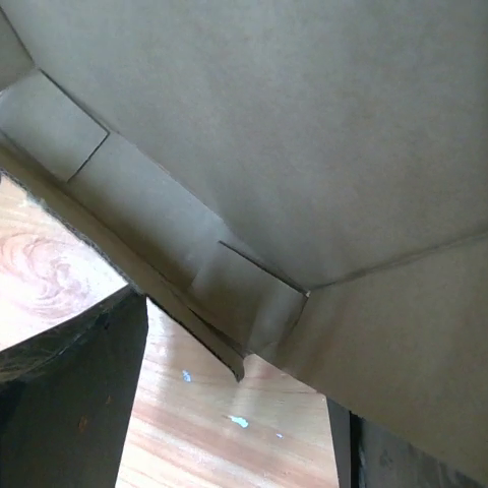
How far left or right of the fingertips is the paper box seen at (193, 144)?
left: 0.009m
find the forward offset of the paper box from the fingertips along the gripper's pointing direction
0.017m
